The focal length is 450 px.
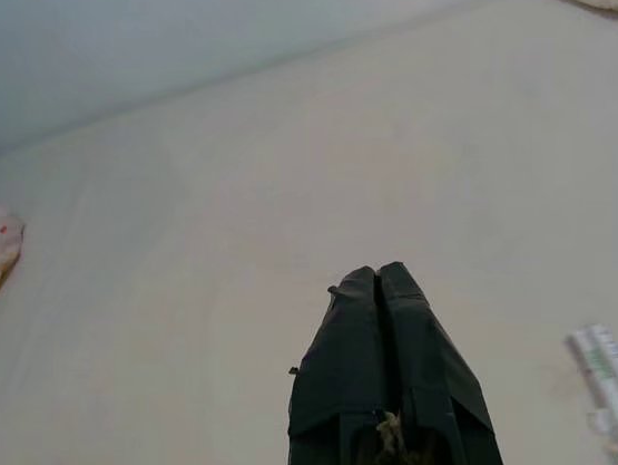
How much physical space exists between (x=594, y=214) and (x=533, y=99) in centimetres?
21.9

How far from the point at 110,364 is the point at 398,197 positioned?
0.363 m

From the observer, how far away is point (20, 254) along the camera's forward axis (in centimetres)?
69.8

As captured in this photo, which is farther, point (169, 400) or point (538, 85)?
point (538, 85)

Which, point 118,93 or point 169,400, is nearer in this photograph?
point 169,400

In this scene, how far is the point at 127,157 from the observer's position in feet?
2.662

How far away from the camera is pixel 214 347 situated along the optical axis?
46.0 cm

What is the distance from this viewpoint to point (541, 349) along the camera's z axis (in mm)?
354

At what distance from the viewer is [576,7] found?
27.54 inches

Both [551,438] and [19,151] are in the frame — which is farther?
[19,151]

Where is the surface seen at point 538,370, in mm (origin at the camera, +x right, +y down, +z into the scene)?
(178, 107, 344)

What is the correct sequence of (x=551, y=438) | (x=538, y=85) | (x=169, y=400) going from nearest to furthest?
(x=551, y=438)
(x=169, y=400)
(x=538, y=85)

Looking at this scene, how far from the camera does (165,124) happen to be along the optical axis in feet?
2.784

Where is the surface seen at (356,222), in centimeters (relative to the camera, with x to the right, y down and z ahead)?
(5.6, -1.2, 52.1)

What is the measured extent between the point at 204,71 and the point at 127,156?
0.229 metres

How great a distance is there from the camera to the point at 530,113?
561 mm

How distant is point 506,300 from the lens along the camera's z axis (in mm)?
394

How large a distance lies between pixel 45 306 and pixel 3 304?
0.076 meters

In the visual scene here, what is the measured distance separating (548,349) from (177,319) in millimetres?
365

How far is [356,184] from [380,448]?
1.691 ft

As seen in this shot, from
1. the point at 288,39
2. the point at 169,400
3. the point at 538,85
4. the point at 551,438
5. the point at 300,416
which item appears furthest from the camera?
the point at 288,39

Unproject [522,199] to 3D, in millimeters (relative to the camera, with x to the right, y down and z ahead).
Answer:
(226, -35, 468)

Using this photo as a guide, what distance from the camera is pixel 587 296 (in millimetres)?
372
